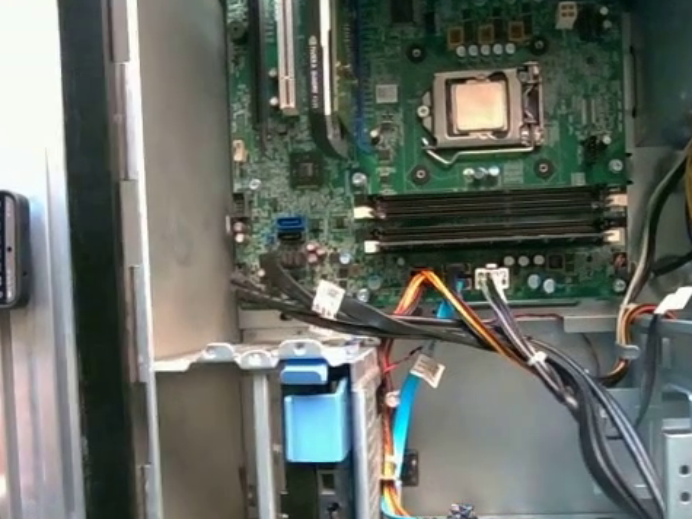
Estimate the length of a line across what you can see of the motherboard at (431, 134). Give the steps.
Actual span ≈ 24.3 cm
Endpoints: (232, 134), (624, 134)
Span in pixels = 624 - 232 = 392 px
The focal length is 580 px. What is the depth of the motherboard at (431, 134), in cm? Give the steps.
Depth = focal length · actual span / span in pixels = 580 · 24.3 / 392 = 36.0 cm
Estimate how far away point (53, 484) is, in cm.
40.1
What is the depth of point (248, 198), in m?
0.361
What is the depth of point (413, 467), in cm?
33.8
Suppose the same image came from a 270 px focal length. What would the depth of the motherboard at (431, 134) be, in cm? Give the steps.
Depth = focal length · actual span / span in pixels = 270 · 24.3 / 392 = 16.7 cm
